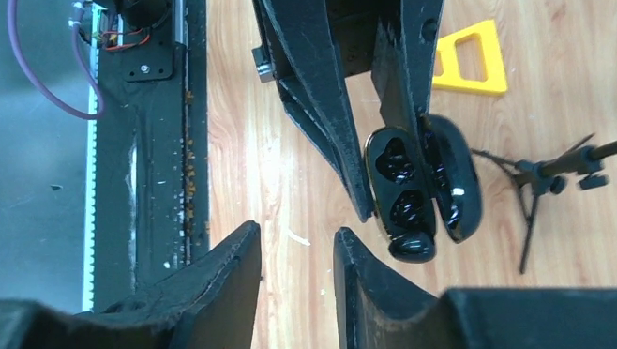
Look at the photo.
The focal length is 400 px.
Input: Find the case. Give the pixel, then the depth in centimetres.
Output: [406, 187], 17 centimeters
Input: Please report the distance between the lens and point [201, 282]. I need it in centimetres. Round it.
Output: 9
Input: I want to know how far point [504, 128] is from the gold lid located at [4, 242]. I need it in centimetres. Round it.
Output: gold lid not found
Input: Camera distance of point [461, 234] (centimetres)? Round it.
Output: 15
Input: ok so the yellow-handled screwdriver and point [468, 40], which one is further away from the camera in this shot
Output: not in the image
